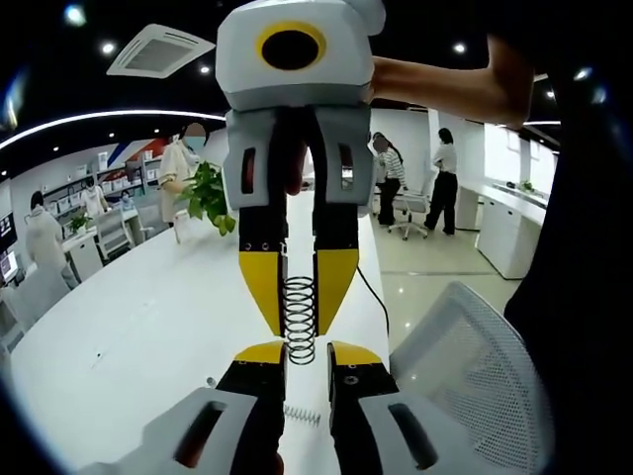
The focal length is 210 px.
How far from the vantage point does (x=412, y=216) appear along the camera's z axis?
139.84 inches

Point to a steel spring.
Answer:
(300, 316)

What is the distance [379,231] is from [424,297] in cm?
164.4

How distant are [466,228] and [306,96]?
3.995m

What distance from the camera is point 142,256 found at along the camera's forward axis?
2.411ft

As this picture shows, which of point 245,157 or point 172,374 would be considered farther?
point 172,374

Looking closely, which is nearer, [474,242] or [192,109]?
[474,242]

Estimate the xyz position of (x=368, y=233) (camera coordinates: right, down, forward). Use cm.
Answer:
(23.1, -5.6, 82.5)

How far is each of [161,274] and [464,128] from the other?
17.078 feet

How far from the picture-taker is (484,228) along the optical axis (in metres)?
2.106

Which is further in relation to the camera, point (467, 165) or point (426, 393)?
point (467, 165)

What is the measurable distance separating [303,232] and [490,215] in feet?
8.604

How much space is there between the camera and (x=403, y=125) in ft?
13.717

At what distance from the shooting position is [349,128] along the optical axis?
10.0 cm

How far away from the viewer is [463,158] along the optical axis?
3.308 m

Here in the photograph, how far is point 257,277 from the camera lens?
0.099 m

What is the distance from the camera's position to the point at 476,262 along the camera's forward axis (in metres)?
2.011

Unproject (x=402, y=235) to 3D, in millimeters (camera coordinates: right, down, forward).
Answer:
(1352, -178, 2913)
